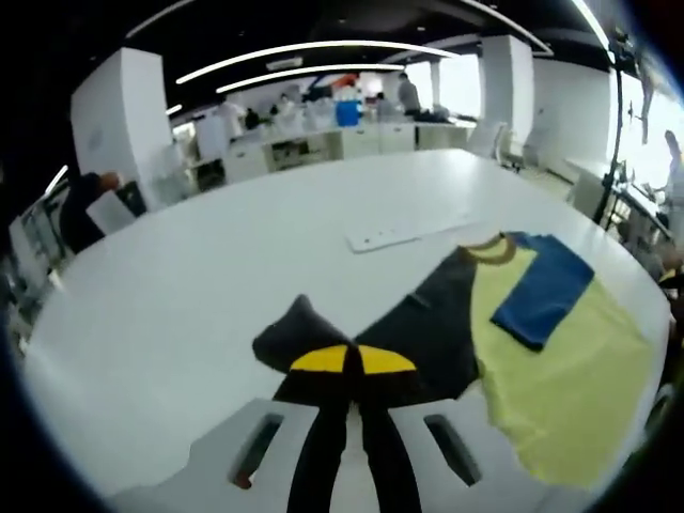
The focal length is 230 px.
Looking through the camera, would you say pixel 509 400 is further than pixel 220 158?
No

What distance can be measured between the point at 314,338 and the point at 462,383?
0.17m

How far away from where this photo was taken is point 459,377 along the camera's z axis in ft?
0.61

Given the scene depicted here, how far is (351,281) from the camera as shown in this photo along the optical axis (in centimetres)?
32.4

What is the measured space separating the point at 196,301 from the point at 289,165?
12.445ft

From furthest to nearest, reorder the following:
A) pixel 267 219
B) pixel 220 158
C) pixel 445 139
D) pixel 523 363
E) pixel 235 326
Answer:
pixel 445 139 > pixel 220 158 > pixel 267 219 > pixel 235 326 > pixel 523 363

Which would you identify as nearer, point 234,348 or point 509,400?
point 509,400

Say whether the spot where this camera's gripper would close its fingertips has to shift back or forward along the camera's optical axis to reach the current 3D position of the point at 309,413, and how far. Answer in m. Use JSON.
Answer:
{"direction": "back", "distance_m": 0.067}

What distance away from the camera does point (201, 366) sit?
21.5 centimetres

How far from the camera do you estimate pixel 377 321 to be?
0.868 feet

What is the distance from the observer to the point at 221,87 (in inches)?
162.35

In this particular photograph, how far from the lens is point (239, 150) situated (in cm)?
174.6

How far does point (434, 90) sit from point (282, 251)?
6245 millimetres

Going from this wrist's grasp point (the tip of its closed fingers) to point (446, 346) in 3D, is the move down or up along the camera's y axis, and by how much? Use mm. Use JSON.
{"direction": "down", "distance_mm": 54}

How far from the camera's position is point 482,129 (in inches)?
73.99

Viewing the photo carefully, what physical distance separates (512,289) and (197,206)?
90.4cm

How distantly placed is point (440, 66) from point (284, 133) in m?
5.02

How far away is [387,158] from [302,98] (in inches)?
217.19

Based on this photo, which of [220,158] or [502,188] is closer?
[502,188]

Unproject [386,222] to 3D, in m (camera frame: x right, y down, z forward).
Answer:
(0.070, -0.056, 0.444)

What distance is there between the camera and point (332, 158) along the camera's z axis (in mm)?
2630

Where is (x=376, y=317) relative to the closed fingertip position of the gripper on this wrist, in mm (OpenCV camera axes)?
(34, 31, 144)

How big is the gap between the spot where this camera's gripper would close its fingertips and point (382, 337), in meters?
0.13

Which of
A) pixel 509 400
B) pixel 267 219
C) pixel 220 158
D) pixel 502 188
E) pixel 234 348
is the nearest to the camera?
pixel 509 400

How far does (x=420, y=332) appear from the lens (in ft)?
0.79

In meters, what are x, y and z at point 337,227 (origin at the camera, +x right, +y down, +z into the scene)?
(-0.027, -0.048, 0.449)

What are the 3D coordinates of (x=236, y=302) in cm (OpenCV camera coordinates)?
(-17.0, 7.7, 30.4)
